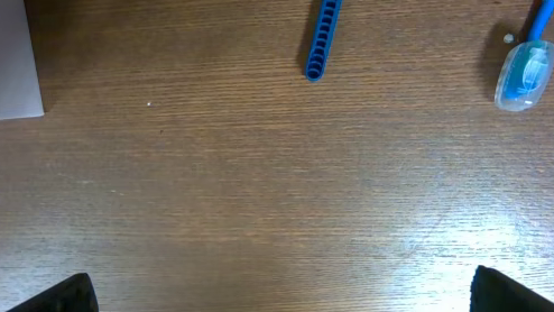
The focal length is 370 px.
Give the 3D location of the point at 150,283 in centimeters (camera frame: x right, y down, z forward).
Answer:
(-9.1, 9.1, 25.7)

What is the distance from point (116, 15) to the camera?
0.226 m

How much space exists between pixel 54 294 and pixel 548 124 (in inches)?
10.42

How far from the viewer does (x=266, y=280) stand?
0.252 meters

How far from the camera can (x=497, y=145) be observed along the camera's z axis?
22.8 cm

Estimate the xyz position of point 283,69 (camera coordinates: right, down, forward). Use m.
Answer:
(0.004, -0.054, 0.227)

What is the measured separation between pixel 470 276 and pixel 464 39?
153mm

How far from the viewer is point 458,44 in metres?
0.219

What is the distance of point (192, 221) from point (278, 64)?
119 millimetres

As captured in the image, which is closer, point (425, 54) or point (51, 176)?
point (425, 54)

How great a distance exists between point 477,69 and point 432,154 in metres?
0.057

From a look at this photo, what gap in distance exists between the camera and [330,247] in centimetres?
24.6

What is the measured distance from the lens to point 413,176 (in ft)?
0.768

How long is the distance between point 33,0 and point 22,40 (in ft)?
0.089

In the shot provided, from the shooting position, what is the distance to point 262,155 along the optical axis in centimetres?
23.7

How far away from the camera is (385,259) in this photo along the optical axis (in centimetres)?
24.5

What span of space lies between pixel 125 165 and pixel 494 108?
239 millimetres

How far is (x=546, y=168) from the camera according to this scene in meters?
0.229

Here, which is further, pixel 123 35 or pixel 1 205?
pixel 1 205

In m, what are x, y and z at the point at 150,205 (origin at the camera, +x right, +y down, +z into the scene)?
(-0.087, 0.034, 0.247)
